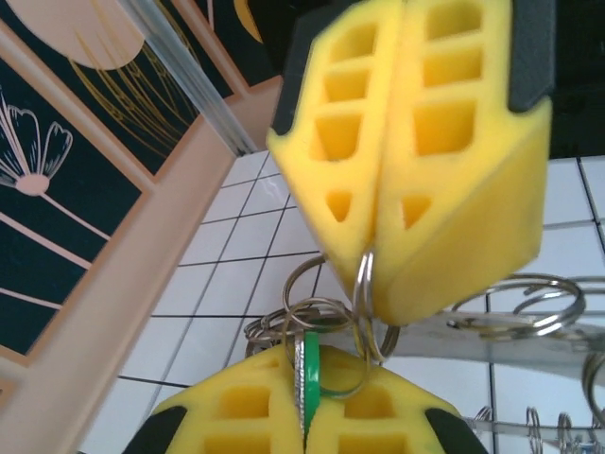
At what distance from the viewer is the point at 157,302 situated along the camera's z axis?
24.70 inches

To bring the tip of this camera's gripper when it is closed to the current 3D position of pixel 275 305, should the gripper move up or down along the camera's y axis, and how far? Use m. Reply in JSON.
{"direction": "down", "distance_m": 0.065}

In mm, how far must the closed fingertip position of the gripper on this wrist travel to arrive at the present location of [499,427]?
278

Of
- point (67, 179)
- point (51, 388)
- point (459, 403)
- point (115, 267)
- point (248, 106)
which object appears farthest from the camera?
point (248, 106)

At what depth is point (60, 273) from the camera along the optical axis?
54.1 centimetres

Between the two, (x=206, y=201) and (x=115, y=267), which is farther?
(x=206, y=201)

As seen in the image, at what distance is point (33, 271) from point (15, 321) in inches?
2.63

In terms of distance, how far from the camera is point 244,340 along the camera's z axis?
476 millimetres

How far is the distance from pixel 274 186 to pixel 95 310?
35.6 cm

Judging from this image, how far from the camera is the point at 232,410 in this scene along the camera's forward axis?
0.237 feet

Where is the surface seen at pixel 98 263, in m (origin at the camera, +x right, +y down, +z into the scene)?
(-0.321, 0.055, 0.591)

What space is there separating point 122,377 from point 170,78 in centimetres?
57.1

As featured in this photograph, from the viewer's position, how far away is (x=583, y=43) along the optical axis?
0.09 m

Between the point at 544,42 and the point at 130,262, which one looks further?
the point at 130,262

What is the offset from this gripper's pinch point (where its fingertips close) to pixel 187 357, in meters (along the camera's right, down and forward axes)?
(-0.155, 0.141, 0.411)

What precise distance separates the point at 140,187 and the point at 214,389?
670mm

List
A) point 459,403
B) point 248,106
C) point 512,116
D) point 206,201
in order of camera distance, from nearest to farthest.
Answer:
1. point 512,116
2. point 459,403
3. point 206,201
4. point 248,106

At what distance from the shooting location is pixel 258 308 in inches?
19.80

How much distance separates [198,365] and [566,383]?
39.9cm

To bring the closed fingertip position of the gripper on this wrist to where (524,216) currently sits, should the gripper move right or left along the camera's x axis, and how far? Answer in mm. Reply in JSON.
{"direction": "right", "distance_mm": 37}

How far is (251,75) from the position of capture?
2.514 feet

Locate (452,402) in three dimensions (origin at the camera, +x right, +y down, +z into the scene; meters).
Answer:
(0.130, 0.149, 0.318)

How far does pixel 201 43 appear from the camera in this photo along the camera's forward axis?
0.74 m

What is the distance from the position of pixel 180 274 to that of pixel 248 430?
62.3 cm

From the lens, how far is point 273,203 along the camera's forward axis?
25.58 inches

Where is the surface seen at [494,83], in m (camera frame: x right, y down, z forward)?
(0.032, -0.024, 0.061)

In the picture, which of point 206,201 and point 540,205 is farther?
point 206,201
